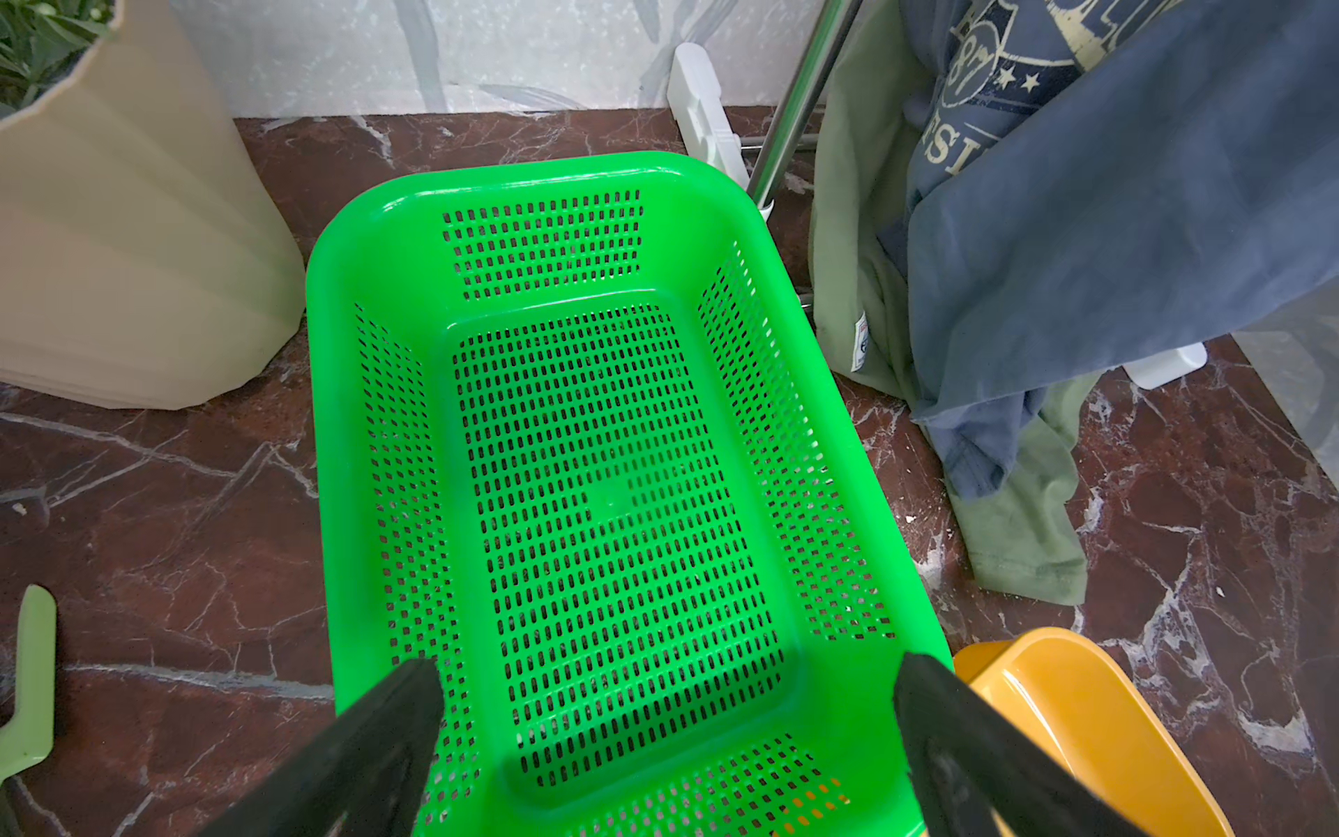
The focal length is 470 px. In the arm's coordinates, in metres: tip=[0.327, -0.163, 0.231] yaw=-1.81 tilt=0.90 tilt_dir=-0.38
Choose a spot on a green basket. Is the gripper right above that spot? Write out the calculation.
Green basket: pixel (607, 521)
Going straight down, the gripper lands at: (604, 652)
Gap right in the picture ≈ -0.002 m
Gap up in the picture ≈ 0.076 m
Picture right, in the arm's axes = (cos(yaw), sin(yaw)) = (cos(-1.81), sin(-1.81)) = (-0.237, -0.972)
Picture up, in the arm's axes = (-sin(yaw), cos(yaw)) = (0.972, -0.237)
Move = gap right · picture right + gap up · picture up = -0.002 · (-0.237, -0.972) + 0.076 · (0.972, -0.237) = (0.074, -0.016) m
New position = tip + move = (0.327, -0.163) + (0.074, -0.016) = (0.401, -0.179) m
Length of the move = √(0.074² + (-0.016)²) = 0.076 m
Lined up (within 0.02 m)? 0.076 ≥ 0.02, so no
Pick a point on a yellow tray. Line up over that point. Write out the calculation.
Yellow tray: pixel (1048, 678)
Going straight down, the gripper lands at: (604, 652)
Gap right in the picture ≈ 0.288 m
Gap up in the picture ≈ -0.015 m
Picture right, in the arm's axes = (cos(yaw), sin(yaw)) = (cos(-1.81), sin(-1.81)) = (-0.237, -0.972)
Picture up, in the arm's axes = (-sin(yaw), cos(yaw)) = (0.972, -0.237)
Move = gap right · picture right + gap up · picture up = 0.288 · (-0.237, -0.972) + (-0.015) · (0.972, -0.237) = (-0.083, -0.276) m
New position = tip + move = (0.327, -0.163) + (-0.083, -0.276) = (0.244, -0.439) m
Length of the move = √((-0.083)² + (-0.276)²) = 0.288 m
Lined up already (within 0.02 m)? 0.288 ≥ 0.02, so no
